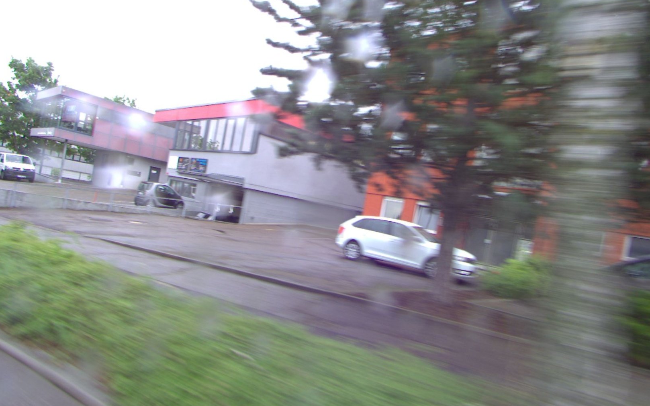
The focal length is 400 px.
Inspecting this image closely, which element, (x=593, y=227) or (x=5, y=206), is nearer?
(x=593, y=227)

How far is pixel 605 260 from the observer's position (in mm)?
2253

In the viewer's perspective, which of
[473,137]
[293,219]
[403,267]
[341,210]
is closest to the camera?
[473,137]

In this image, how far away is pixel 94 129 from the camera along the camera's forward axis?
3045 cm

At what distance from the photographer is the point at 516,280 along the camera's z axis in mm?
9487

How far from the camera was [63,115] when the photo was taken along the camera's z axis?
3434cm

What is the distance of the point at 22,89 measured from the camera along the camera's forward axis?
34.2 m

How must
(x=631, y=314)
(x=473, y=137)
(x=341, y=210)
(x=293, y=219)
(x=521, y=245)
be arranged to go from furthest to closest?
(x=341, y=210)
(x=293, y=219)
(x=521, y=245)
(x=473, y=137)
(x=631, y=314)

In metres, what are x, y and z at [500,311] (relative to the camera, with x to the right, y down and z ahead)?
(3.04, 1.83, 7.01)

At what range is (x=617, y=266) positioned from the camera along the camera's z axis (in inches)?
88.8

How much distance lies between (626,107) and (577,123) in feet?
0.85

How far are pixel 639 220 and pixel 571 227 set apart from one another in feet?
13.1

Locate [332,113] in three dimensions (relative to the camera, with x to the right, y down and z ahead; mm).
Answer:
(83, -1132, 5254)

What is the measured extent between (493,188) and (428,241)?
5.78 m

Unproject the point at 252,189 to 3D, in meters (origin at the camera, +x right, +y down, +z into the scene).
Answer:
(-3.78, -0.66, 20.43)

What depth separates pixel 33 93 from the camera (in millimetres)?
34868

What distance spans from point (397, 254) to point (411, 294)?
4546 mm

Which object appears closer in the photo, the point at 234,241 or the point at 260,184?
the point at 234,241

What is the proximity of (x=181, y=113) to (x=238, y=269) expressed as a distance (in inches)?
861

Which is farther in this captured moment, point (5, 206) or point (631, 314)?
point (5, 206)

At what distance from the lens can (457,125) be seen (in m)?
5.64

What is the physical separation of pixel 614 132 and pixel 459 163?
4.52m

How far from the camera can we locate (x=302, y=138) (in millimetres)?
8967
